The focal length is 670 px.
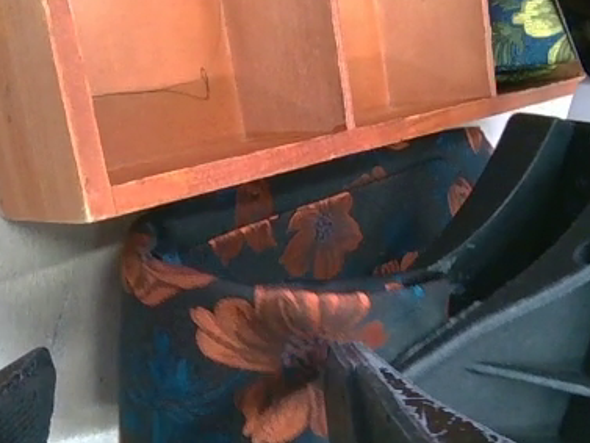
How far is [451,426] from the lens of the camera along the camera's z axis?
100 millimetres

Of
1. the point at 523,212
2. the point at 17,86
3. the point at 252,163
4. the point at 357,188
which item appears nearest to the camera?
the point at 17,86

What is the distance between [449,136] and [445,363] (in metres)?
0.149

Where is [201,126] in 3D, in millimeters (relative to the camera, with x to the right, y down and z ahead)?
(-31, -31, 216)

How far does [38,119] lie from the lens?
5.65 inches

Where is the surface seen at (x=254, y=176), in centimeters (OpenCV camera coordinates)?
(-1.1, -1.2, 17.3)

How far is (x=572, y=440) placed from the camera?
0.687 ft

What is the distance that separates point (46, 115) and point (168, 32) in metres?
0.076

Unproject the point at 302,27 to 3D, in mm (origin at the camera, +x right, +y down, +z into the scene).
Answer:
(2, -57, 202)

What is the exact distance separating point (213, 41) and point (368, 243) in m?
0.098

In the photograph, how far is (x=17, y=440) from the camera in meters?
0.114

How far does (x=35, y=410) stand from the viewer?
0.408 feet

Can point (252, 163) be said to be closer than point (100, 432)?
Yes

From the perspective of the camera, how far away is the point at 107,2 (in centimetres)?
19.1

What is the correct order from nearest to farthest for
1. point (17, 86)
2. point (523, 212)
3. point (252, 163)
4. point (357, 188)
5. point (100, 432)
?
point (17, 86), point (252, 163), point (100, 432), point (523, 212), point (357, 188)

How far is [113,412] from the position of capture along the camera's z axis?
198 millimetres

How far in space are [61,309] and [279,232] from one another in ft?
0.266

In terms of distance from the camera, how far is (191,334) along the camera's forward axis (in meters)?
0.162

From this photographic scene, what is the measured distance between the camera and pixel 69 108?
0.135 metres

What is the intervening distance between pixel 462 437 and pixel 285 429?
7.8cm

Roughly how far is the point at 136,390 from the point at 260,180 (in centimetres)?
9.0

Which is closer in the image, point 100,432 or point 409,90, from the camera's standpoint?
point 100,432

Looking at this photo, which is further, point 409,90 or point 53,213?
point 409,90
